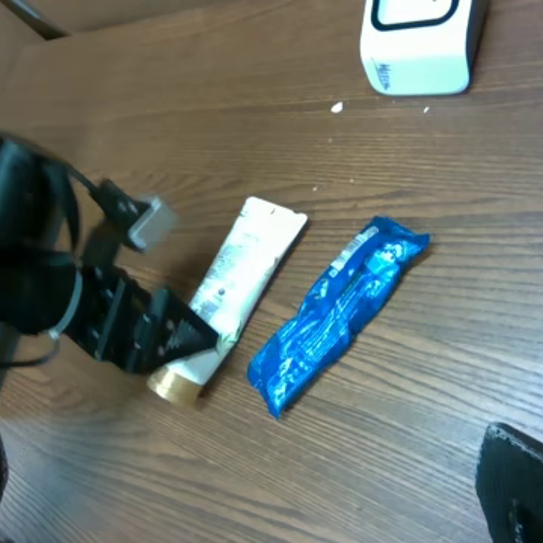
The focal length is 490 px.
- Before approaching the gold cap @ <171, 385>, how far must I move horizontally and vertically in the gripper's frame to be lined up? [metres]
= 0.064 to the left / 0.213 down
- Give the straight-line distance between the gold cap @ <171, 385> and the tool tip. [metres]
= 0.369
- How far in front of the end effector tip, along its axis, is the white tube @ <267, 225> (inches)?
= 15.1
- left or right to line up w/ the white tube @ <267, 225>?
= right
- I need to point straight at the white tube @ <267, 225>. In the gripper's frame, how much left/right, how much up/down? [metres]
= 0.026 to the right / 0.089 down
